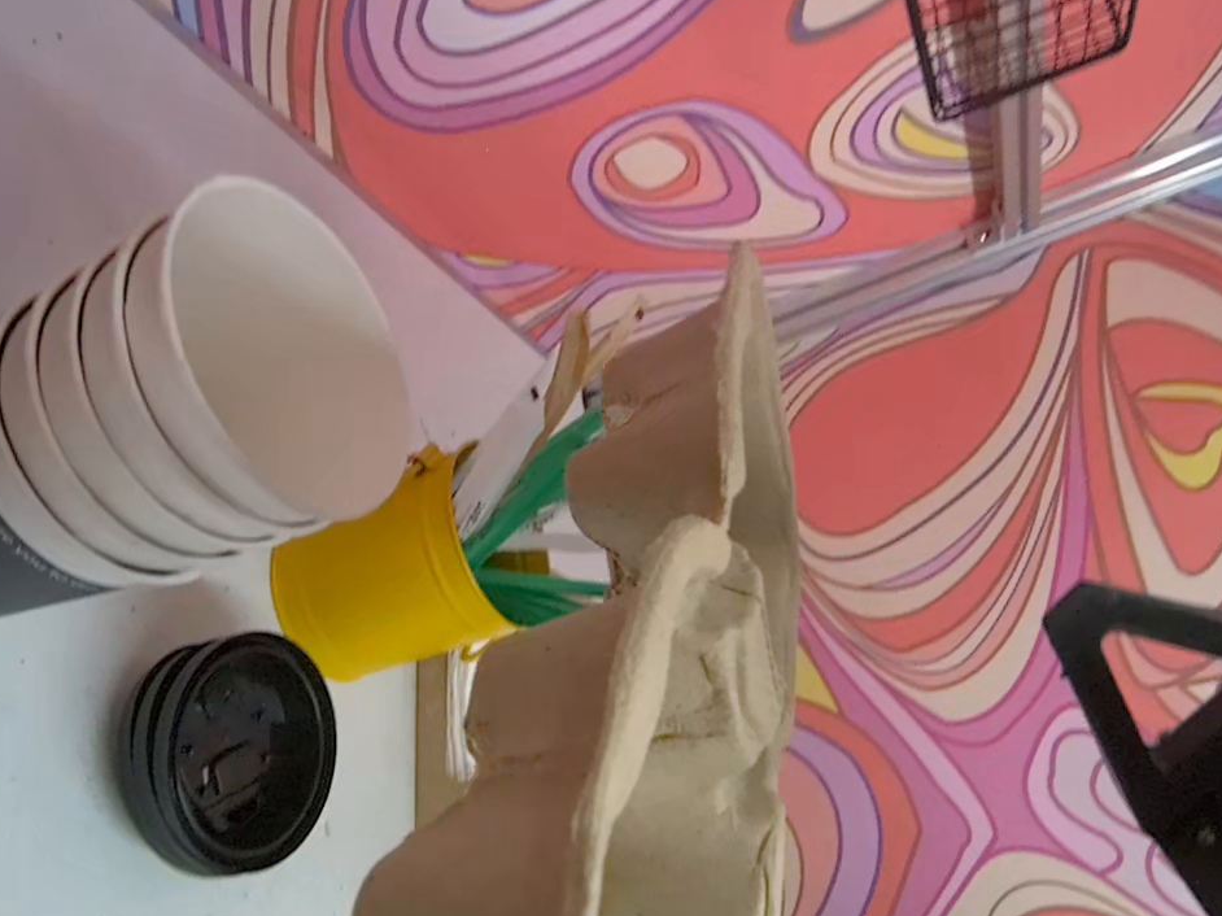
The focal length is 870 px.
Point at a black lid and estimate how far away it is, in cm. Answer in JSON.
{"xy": [228, 766], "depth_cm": 36.0}
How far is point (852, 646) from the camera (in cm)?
81.6
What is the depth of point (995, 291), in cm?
83.1
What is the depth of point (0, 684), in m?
0.314
